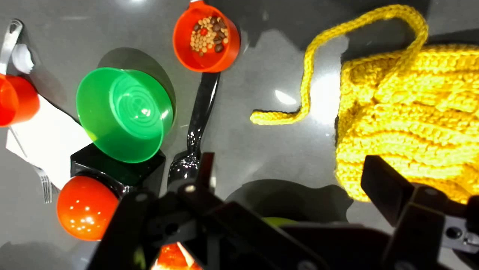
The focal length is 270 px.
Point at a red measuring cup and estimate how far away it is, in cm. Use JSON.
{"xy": [205, 41], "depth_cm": 29.8}
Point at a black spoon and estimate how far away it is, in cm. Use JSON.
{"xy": [200, 109], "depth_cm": 33.3}
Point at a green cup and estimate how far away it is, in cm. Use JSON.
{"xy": [127, 112], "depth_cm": 37.3}
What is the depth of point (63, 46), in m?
0.367
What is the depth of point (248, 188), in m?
0.371
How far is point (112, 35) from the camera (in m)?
0.339
